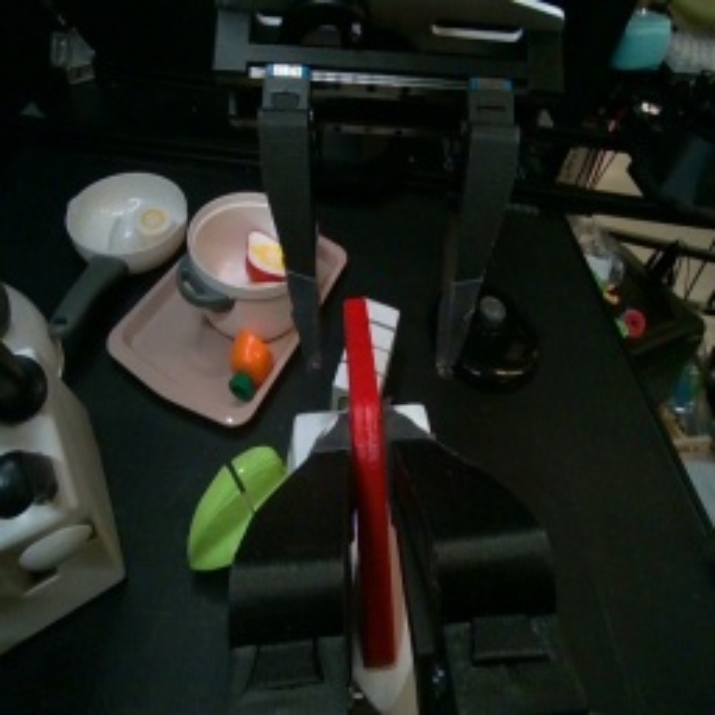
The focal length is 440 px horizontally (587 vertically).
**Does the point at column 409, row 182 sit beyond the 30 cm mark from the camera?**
Yes.

